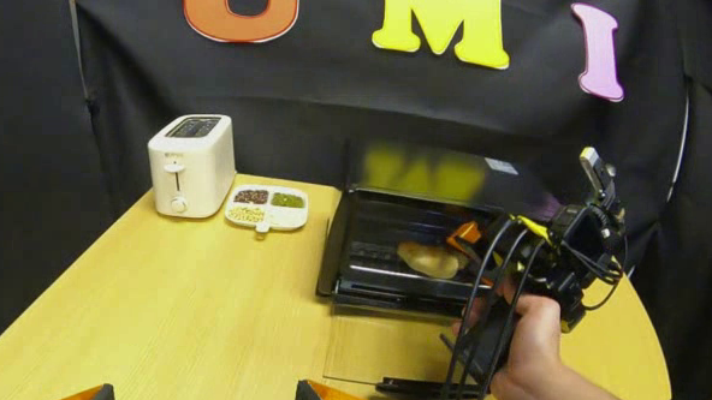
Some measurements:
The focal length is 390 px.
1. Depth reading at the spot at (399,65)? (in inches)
32.6 inches
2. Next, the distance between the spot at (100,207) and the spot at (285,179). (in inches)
18.7 inches
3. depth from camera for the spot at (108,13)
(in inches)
25.0 inches
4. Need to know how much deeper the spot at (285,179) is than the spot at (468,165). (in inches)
13.5 inches
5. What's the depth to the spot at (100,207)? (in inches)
31.2 inches
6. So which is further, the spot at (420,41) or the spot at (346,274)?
the spot at (420,41)
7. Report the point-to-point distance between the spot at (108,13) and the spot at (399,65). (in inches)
26.1 inches
